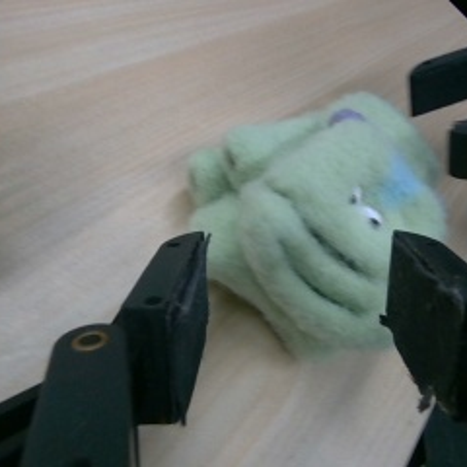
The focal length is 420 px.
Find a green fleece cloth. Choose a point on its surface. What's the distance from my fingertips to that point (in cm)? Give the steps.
Where the fingertips would meet: pixel (302, 261), depth ≈ 11.4 cm
Green fleece cloth: pixel (316, 179), depth ≈ 13.5 cm
Forward = object depth − fingertip depth = 13.5 − 11.4 = 2.1 cm
Right of the fingertips ≈ 0.6 cm
Down from the fingertips ≈ -2.5 cm
Total distance = √(forward² + right² + down²) = √(2.1² + 0.6² + (-2.5)²) = 3.3 cm
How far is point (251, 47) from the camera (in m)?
0.230
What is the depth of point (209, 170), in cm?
15.9
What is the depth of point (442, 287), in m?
0.076
